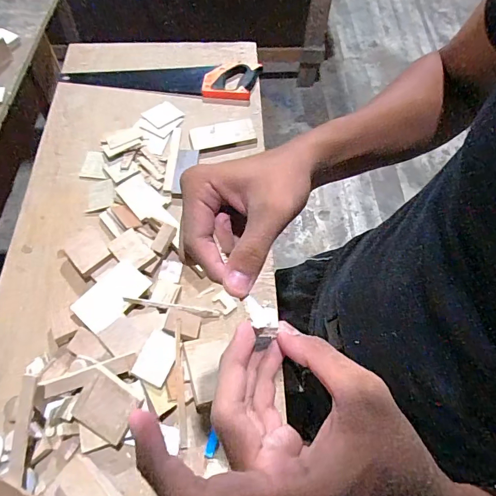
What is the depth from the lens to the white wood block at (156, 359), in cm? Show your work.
Edges: (168, 333), (144, 382)
True size parallel to the image plane ≈ 8.9 cm
Apparent size = √((168 - 144)² + (382 - 333)²) = 55 px
Focal length ≈ 390 px
Distance = focal length · true size / apparent size = 390 · 8.9 / 55 = 63.1 cm
